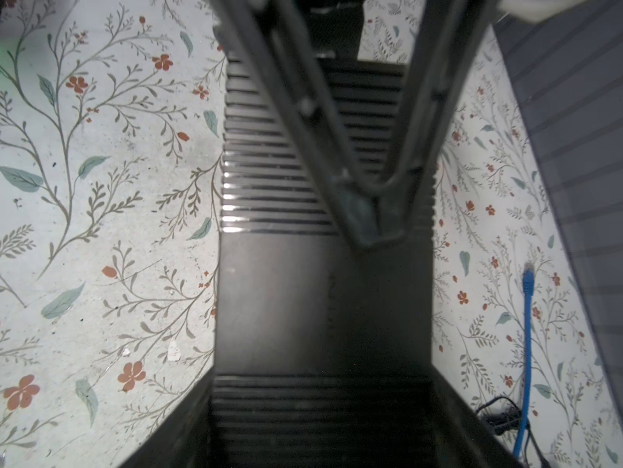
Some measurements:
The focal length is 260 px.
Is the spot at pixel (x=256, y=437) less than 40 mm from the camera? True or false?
False.
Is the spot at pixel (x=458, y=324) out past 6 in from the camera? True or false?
True.
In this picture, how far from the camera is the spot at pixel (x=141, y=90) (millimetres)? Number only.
265
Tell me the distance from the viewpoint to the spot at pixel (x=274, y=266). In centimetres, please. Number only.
7.7
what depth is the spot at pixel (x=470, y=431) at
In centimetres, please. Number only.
6.2
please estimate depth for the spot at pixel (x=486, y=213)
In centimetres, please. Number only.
37.6
